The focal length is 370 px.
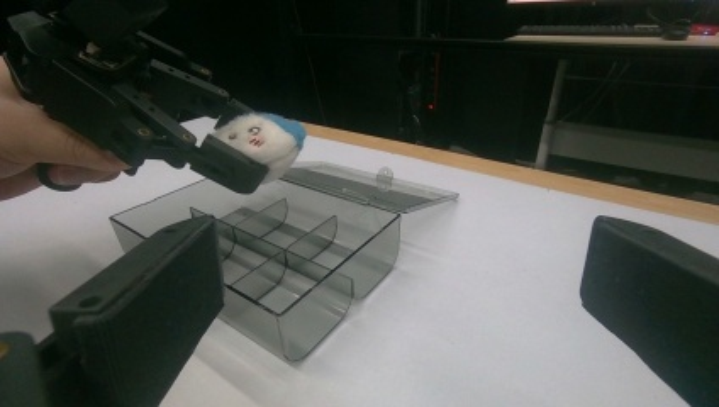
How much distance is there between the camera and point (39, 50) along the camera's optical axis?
6.77 inches

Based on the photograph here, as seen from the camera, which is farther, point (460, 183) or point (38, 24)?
point (460, 183)

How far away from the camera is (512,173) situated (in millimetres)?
479

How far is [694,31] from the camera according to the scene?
1.072 meters

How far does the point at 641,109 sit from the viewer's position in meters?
1.629

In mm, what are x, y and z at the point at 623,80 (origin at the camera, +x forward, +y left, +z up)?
(1624, -1174, 545)

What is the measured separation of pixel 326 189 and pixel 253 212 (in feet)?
0.314

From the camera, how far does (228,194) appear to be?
35.5 centimetres

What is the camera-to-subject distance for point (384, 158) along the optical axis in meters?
0.493

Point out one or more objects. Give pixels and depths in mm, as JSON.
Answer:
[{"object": "plush", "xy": [258, 141], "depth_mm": 218}]

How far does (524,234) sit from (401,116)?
159.7cm

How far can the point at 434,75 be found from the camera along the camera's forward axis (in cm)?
186.0

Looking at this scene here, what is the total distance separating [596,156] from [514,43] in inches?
30.01

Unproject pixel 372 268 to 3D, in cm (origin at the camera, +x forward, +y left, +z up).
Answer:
(25.3, -0.9, -4.5)

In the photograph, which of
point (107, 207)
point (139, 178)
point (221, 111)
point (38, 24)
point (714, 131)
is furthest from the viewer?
point (714, 131)

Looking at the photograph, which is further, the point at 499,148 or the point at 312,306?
the point at 499,148

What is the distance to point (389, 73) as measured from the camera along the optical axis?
5.859ft

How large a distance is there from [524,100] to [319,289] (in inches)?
69.64
